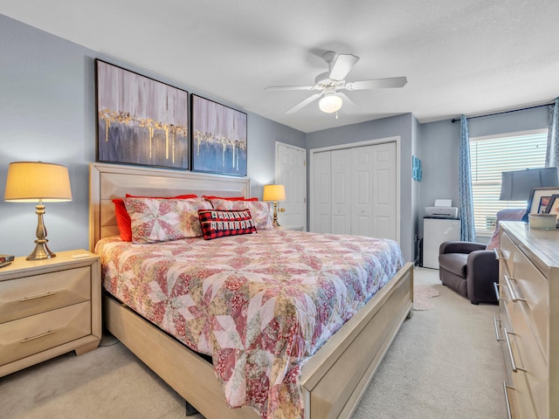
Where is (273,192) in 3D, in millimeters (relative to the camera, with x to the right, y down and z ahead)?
(-86, -259, 3943)

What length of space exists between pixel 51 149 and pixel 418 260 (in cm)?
513

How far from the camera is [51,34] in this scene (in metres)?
2.17

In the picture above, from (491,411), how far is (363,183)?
11.9 feet

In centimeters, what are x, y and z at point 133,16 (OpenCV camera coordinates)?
(-110, -146, 195)

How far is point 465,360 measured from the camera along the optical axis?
1827 mm

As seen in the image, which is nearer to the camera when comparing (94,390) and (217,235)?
(94,390)

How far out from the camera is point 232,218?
2646 millimetres

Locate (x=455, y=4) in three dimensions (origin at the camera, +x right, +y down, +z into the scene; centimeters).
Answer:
(123, -143, 182)

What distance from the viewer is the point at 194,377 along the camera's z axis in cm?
130

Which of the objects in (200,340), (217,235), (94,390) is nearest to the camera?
(200,340)

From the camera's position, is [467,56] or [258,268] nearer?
[258,268]

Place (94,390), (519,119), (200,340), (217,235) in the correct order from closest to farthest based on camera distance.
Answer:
(200,340) < (94,390) < (217,235) < (519,119)

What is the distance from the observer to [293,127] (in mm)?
4926

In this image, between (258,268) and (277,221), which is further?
(277,221)

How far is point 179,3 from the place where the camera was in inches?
71.8

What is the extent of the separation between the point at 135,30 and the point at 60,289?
81.2 inches

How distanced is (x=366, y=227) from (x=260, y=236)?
2.62 m

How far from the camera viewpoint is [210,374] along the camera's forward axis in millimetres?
1208

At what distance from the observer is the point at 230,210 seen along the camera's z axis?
2752 mm

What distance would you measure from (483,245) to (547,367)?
3286 mm

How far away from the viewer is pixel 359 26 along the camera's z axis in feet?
6.67

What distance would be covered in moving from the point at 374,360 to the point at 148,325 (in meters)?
1.42
